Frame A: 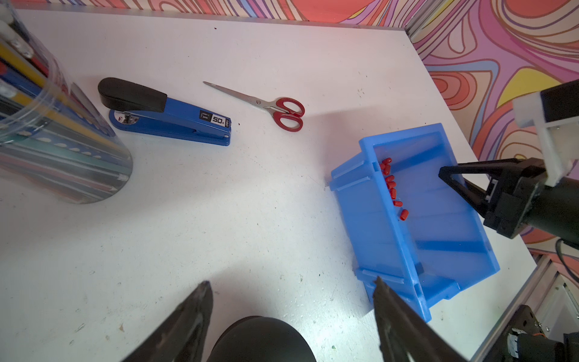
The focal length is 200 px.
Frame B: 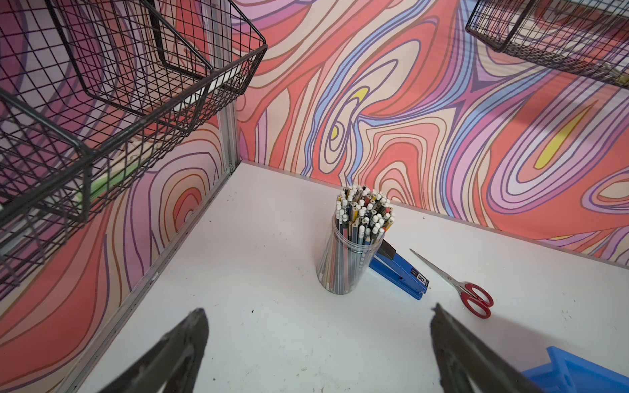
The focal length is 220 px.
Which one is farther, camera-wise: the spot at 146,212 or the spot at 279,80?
spot at 279,80
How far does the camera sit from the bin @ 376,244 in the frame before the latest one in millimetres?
276
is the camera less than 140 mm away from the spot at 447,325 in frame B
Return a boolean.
true
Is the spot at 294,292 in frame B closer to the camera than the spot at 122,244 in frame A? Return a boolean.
false
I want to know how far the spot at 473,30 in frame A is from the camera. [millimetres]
565
